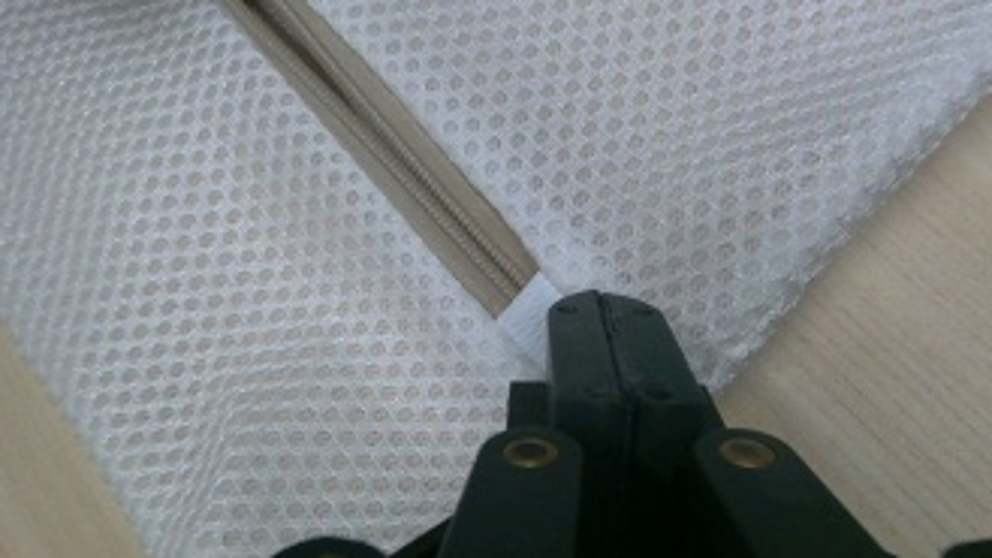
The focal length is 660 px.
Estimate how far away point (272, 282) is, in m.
0.121
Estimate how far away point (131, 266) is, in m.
0.125
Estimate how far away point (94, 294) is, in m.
0.126
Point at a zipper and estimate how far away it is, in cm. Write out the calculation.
Position in the image: (456, 221)
Edge pixels: (335, 136), (387, 90)
Span in the image = √((387 - 335)² + (136 - 90)²) = 69 px
Actual span ≈ 1.3 cm
Depth = focal length × actual span / span in the image = 660 × 1.3 / 69 = 12.4 cm
